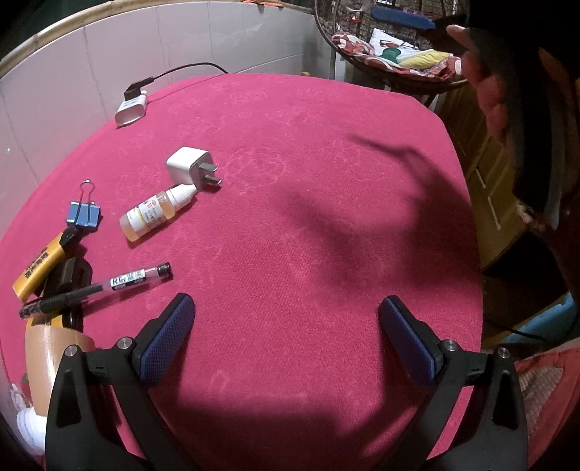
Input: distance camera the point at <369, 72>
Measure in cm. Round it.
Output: About 77 centimeters from the camera.
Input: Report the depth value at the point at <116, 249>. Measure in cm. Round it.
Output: The camera is 13 centimeters from the point at <116, 249>.
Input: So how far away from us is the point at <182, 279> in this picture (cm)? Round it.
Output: Estimated at 12 centimeters.
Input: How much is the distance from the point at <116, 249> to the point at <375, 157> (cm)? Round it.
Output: About 24 centimeters.
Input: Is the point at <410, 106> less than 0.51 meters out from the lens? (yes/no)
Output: Yes.
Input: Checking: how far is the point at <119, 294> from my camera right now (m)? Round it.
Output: Depth: 0.11 meters.
